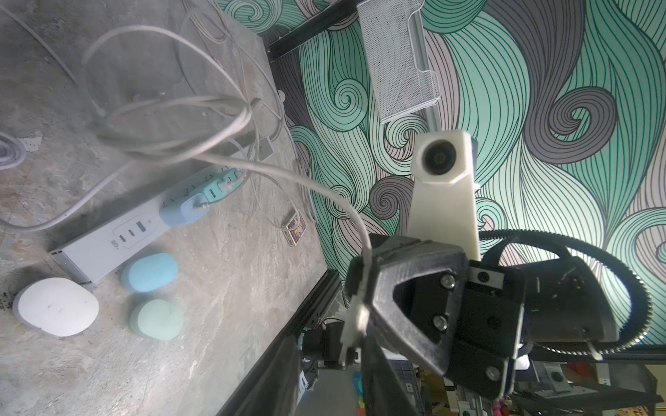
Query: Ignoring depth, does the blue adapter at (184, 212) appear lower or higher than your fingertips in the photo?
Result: Higher
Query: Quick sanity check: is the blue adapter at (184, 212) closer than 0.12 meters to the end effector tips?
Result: No
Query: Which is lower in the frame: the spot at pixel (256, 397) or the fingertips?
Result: The spot at pixel (256, 397)
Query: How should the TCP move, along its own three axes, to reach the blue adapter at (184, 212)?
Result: 0.185 meters to the left, 0.048 meters down, 0.206 meters forward
